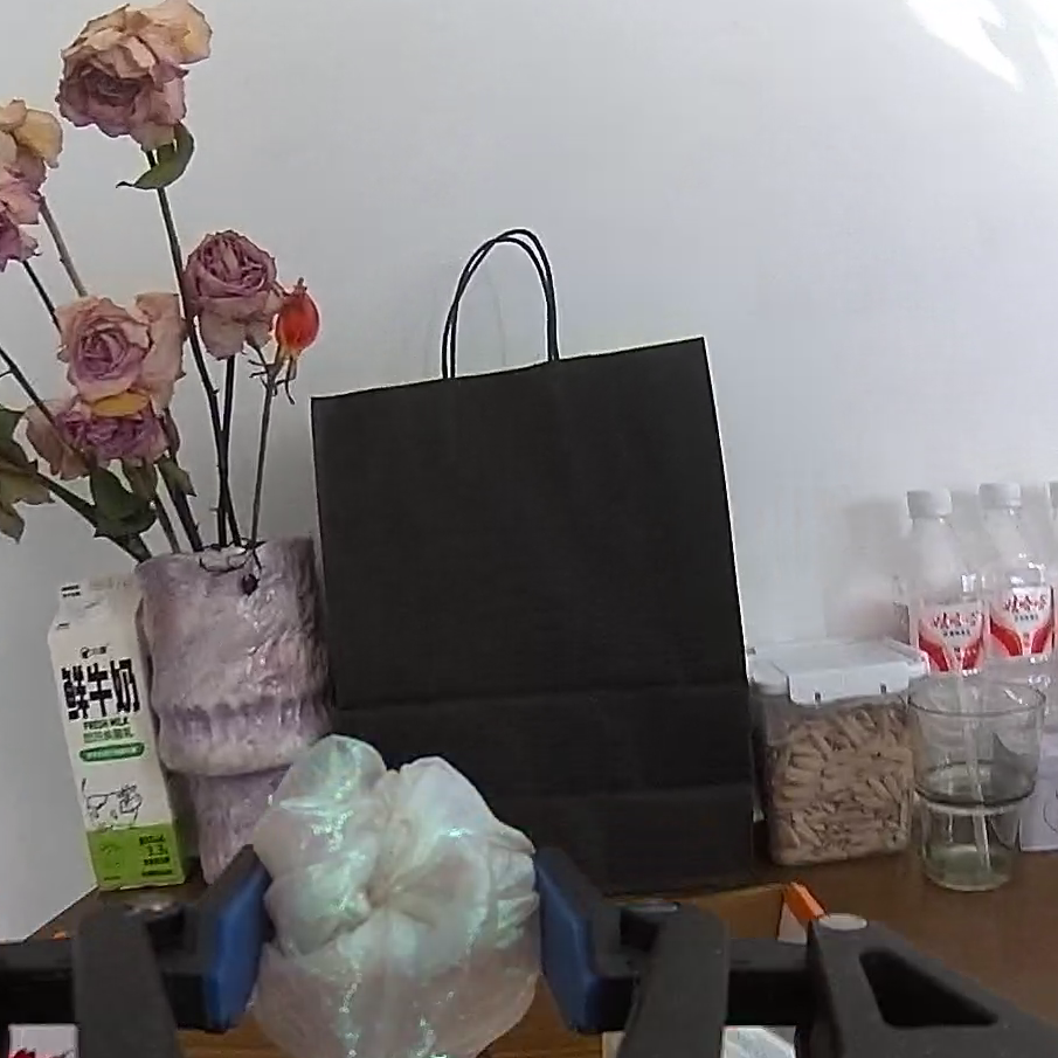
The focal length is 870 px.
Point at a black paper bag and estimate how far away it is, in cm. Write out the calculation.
Pixel: (527, 536)
Edges: (326, 586), (731, 544)
Size in the image = sqrt((731 - 326)^2 + (586 - 544)^2) = 407 px
Real size ≈ 24.8 cm
Distance from the camera = focal length * real size / size in the image = 870 * 24.8 / 407 = 53.0 cm
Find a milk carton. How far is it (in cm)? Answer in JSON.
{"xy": [131, 836], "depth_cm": 62.5}
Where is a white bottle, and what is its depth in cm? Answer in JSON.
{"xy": [942, 593], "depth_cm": 50.6}
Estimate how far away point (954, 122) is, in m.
0.48
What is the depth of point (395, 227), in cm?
60.0
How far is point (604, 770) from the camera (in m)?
0.52
